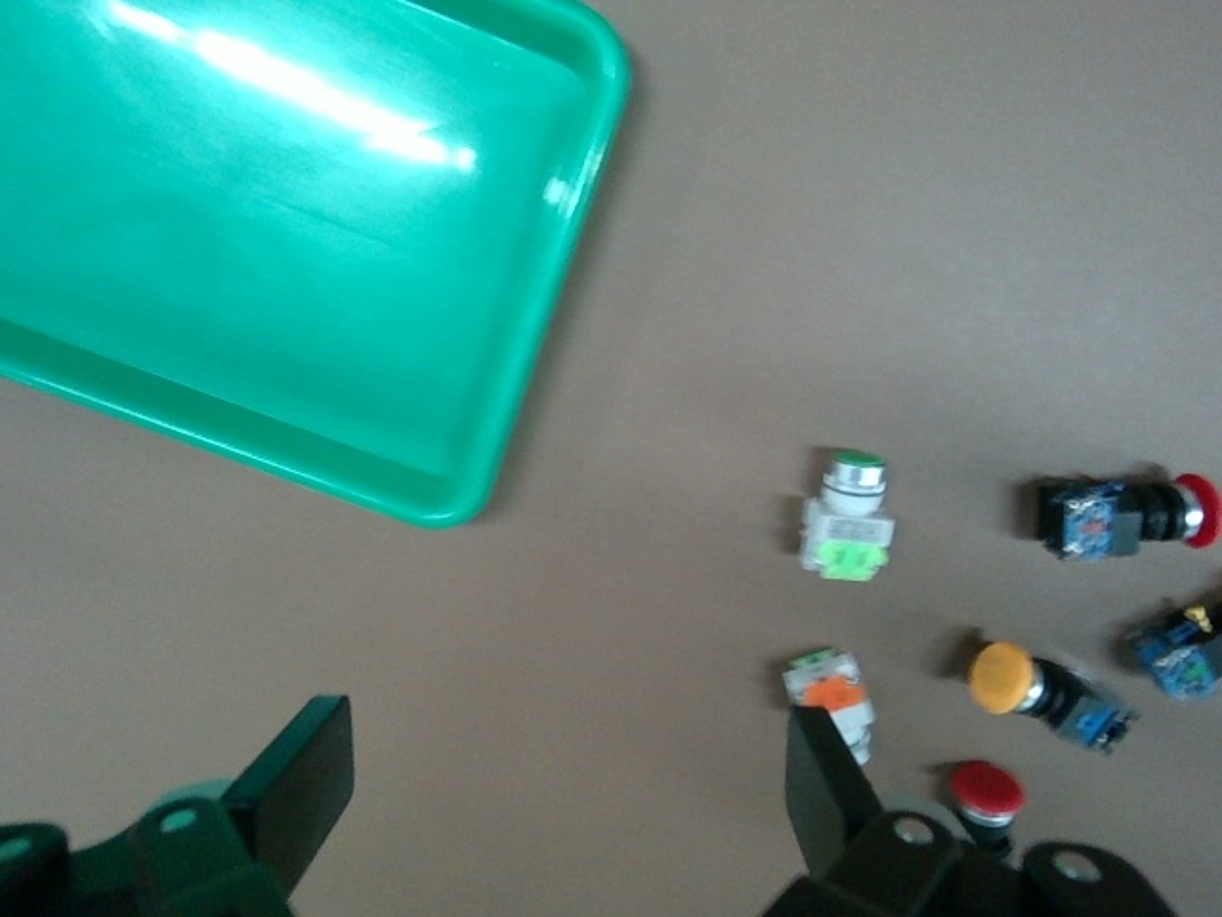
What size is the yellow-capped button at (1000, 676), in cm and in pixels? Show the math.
Physical size ≈ 3.9 cm
Edges: (985, 707), (1017, 644)
Size in the image = √((1017 − 985)² + (707 − 644)²) = 71 px
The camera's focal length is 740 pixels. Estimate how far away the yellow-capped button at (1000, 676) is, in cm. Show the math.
Distance = focal length × physical size ÷ size in the image = 740 × 3.9 ÷ 71 = 40.6 cm
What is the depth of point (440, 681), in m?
0.434
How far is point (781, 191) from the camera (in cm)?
35.4
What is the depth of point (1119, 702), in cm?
41.3
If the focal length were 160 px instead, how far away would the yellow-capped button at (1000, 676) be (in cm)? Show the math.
Distance = focal length × physical size ÷ size in the image = 160 × 3.9 ÷ 71 = 8.8 cm
